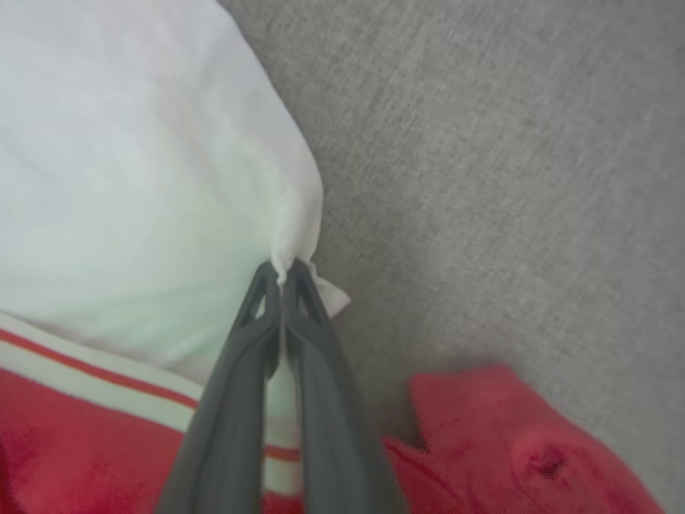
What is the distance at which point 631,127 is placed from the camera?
0.102 m

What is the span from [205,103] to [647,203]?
0.128 m

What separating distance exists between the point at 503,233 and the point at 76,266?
120mm

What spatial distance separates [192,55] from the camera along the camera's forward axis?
83 millimetres

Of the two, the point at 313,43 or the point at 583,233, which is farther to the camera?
the point at 583,233

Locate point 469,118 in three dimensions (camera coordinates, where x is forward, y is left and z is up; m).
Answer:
(0.095, -0.033, 0.037)

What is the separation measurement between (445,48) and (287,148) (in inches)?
1.90

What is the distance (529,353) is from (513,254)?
1.24 inches

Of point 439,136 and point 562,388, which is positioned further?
point 562,388

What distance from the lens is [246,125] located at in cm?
8.8

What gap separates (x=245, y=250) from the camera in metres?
0.095

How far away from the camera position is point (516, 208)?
0.102 m

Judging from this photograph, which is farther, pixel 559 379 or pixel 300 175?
pixel 559 379

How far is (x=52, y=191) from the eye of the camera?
8.6cm

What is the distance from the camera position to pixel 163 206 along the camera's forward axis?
89 mm

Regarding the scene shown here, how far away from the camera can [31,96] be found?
0.258 feet

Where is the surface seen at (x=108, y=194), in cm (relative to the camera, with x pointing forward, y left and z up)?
(8.8, 6.4, 1.7)

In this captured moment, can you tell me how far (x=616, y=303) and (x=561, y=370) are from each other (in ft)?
0.085

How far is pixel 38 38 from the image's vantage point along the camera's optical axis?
2.97 inches

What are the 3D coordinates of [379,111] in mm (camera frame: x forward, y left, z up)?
(91, -9, 38)

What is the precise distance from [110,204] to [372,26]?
8.4 cm
